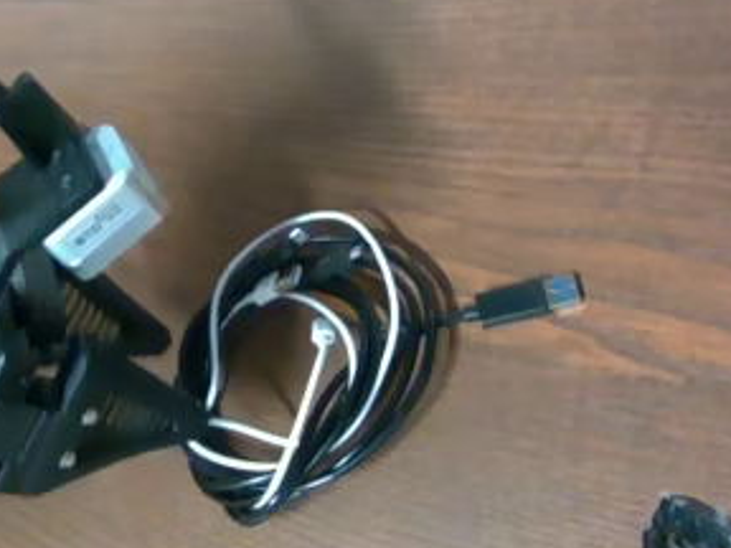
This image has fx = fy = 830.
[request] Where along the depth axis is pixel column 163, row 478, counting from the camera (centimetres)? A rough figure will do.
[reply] ~40 centimetres
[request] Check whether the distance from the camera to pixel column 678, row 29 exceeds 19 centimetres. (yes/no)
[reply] Yes
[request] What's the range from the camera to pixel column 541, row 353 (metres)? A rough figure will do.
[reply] ~0.35 metres
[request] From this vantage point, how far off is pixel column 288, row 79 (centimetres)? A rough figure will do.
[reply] ~46 centimetres
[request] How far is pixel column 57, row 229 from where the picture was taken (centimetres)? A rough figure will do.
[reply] ~27 centimetres
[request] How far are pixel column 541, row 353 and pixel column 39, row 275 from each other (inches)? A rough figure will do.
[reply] ~8 inches
